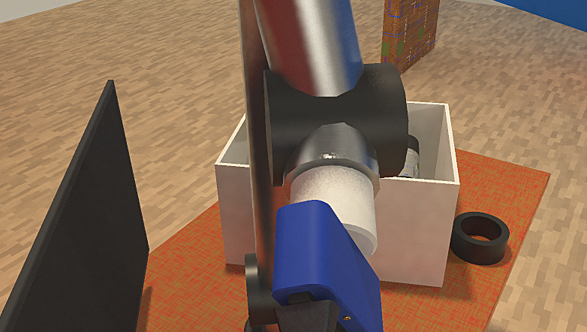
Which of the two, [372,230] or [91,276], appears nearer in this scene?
[372,230]

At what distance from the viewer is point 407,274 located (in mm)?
937

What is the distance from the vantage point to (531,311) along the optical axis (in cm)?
179.1

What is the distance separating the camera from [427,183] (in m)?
0.832

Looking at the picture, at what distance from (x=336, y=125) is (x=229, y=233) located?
0.583 m

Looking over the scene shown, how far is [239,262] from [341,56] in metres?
0.650

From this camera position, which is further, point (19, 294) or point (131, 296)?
point (131, 296)

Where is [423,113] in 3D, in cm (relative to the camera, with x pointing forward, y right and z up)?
(108.5, 26.9, 10.9)

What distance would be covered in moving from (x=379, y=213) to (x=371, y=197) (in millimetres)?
481

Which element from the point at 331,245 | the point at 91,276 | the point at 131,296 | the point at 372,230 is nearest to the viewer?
the point at 331,245

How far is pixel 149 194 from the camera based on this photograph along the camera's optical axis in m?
2.436

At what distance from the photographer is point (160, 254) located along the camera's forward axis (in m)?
1.031

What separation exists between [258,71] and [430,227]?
1.673 ft

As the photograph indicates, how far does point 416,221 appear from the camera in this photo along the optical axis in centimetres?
87.3

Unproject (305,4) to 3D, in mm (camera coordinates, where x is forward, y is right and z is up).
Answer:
(402, 10, 124)

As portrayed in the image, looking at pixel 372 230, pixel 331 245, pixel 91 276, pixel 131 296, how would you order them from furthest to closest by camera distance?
pixel 131 296, pixel 91 276, pixel 372 230, pixel 331 245

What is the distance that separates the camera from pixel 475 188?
119.6cm

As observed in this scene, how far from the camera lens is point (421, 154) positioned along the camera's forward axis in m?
1.136

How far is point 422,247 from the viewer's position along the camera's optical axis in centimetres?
89.9

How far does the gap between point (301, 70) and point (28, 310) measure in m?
0.283

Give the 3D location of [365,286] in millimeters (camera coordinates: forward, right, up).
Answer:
(390, 54, -89)

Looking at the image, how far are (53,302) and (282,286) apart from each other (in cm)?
25.6
